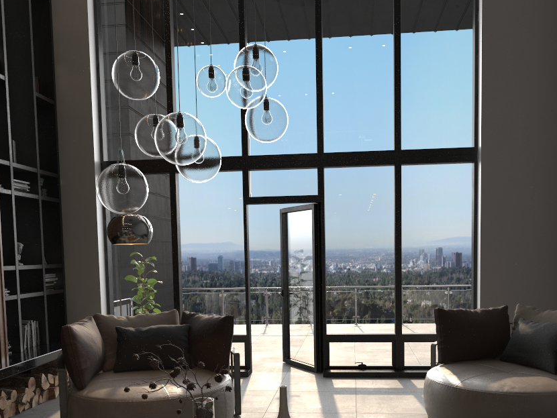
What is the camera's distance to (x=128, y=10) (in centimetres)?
725

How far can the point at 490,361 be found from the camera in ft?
16.6

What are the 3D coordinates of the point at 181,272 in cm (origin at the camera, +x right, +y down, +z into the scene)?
(-115, 75, 696)

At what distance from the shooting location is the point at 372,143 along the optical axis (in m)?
6.79

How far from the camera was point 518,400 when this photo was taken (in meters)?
4.04

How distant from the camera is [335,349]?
262 inches

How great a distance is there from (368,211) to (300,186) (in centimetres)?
83

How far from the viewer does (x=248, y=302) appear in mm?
6726

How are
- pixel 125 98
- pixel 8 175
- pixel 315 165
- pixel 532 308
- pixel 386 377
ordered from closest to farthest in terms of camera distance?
pixel 532 308
pixel 8 175
pixel 386 377
pixel 315 165
pixel 125 98

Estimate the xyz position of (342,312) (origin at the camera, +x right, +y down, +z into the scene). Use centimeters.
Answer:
(74, 119, 669)

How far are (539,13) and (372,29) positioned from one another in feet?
5.62

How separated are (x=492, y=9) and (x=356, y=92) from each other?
1.60 metres

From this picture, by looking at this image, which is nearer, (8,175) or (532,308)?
(532,308)

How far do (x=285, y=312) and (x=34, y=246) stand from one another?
9.95 feet

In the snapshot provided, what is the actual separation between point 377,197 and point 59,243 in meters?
3.69

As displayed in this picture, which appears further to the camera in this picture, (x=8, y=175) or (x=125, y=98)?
(x=125, y=98)

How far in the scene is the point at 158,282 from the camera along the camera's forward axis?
6985 millimetres

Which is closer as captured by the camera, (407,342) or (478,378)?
(478,378)

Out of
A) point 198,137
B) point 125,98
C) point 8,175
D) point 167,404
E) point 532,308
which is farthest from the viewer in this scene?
point 125,98

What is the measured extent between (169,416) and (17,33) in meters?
4.57

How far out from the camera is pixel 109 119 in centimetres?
719

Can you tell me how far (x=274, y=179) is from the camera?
22.6 feet

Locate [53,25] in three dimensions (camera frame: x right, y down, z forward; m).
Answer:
(-2.53, -2.03, 7.06)
